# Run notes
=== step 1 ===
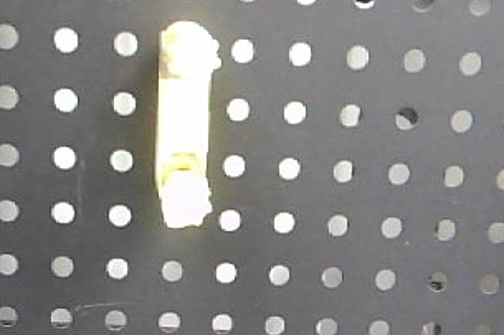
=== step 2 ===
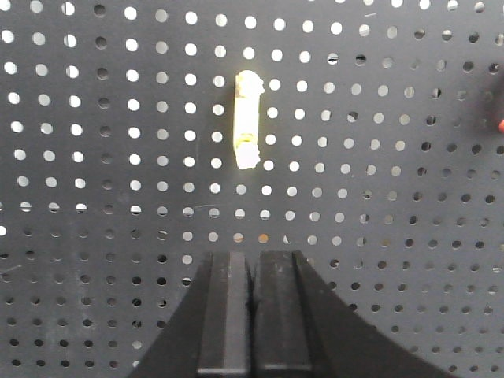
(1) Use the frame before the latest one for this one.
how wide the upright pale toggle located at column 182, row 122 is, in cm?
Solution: The physical width of the upright pale toggle located at column 182, row 122 comes out to 1.4 centimeters.
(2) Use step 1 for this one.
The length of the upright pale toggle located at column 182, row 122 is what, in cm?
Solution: Physically, the upright pale toggle located at column 182, row 122 is about 5.6 centimeters in length.
